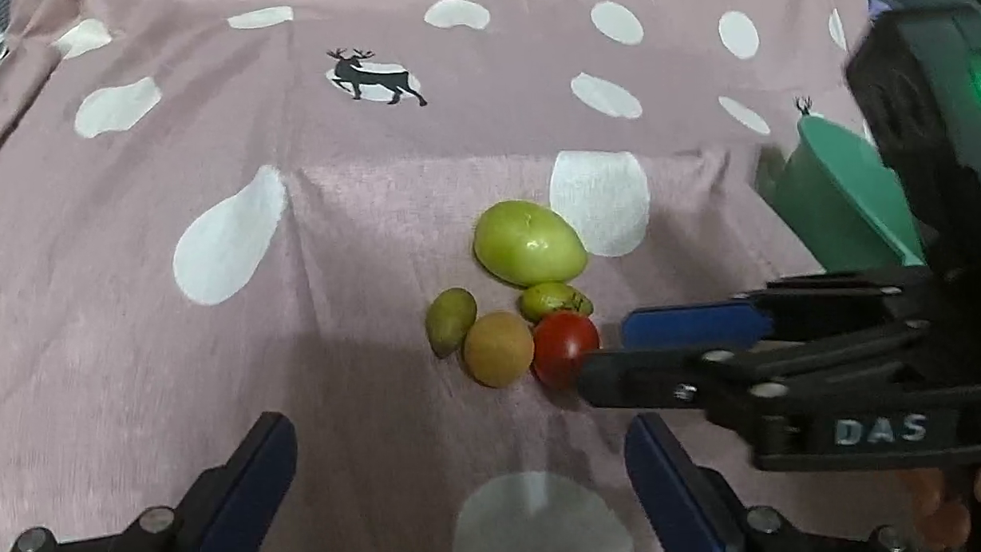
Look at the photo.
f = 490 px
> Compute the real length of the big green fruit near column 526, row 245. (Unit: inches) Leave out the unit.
2.1
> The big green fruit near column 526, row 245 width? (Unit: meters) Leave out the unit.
0.036
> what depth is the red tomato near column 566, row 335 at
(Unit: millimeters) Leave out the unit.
179
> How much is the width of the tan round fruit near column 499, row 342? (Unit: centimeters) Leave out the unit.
2.6
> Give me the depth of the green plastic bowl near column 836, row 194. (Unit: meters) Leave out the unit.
0.229
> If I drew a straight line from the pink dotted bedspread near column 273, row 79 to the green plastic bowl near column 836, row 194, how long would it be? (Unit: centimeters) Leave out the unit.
37.0
